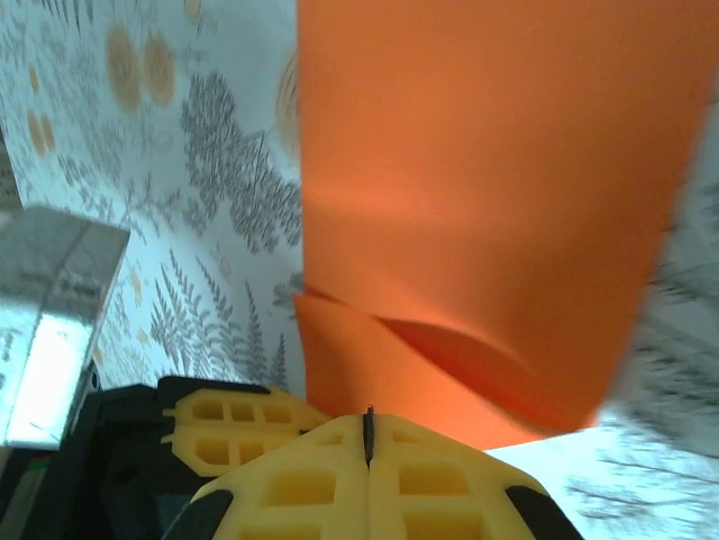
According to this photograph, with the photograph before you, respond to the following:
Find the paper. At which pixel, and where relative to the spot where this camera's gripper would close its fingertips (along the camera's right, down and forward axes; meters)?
[483,169], offset (0.026, -0.058, 0.005)

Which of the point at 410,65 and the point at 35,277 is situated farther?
the point at 410,65

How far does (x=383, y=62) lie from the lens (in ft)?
0.360

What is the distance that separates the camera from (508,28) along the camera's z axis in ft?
0.285

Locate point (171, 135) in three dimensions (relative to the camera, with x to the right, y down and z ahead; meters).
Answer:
(-0.087, -0.061, 0.199)

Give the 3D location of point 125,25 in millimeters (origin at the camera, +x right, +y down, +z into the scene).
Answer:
(-111, -114, 202)

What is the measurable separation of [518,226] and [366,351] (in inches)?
2.63

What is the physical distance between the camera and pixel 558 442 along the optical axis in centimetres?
10.4

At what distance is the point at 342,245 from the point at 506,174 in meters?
0.058

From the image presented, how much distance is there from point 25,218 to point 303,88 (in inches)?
3.15

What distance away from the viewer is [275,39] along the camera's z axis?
0.441 ft

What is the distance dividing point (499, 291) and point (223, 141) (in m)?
0.122

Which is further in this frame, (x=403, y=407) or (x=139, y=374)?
(x=139, y=374)

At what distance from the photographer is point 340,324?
0.148 metres

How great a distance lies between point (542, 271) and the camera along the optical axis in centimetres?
9.5

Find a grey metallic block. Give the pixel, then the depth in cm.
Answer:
[56,326], 8.7 cm

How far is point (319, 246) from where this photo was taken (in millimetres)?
145

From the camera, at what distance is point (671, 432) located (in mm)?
86

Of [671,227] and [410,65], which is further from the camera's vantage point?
[410,65]
